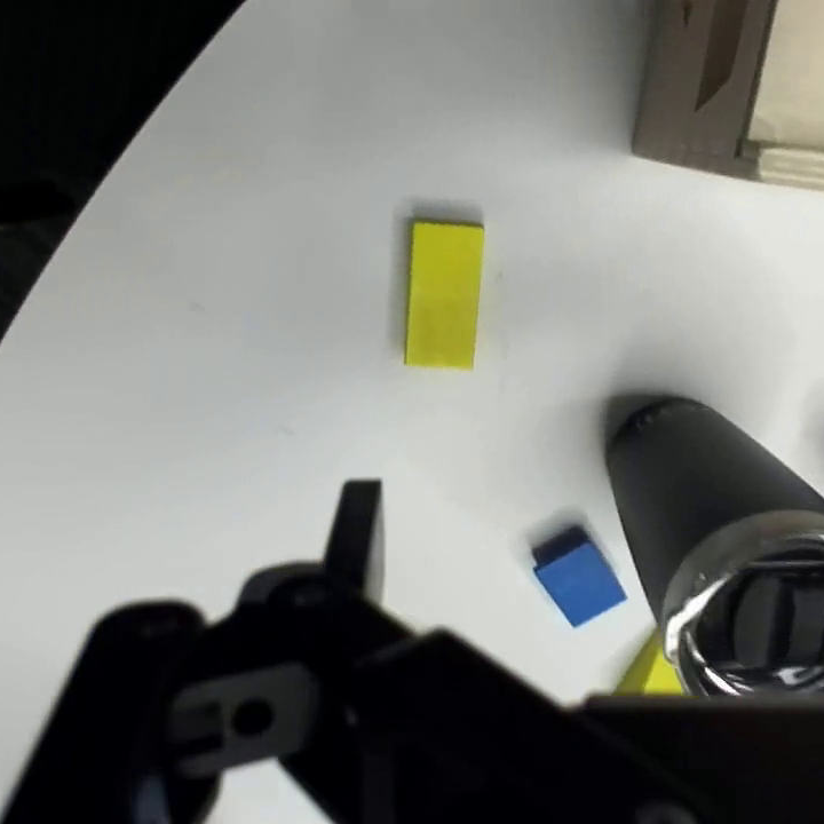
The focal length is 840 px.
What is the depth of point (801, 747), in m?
0.089
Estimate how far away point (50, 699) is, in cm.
42.2
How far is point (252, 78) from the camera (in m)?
0.327
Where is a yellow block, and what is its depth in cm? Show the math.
Pixel: (445, 276)
Edge pixels: (439, 366), (448, 224)
Size in the image = √((448 - 439)² + (366 - 224)²) = 142 px
Physical size ≈ 5.8 cm
Distance = focal length · physical size / size in the image = 840 · 5.8 / 142 = 34.3 cm
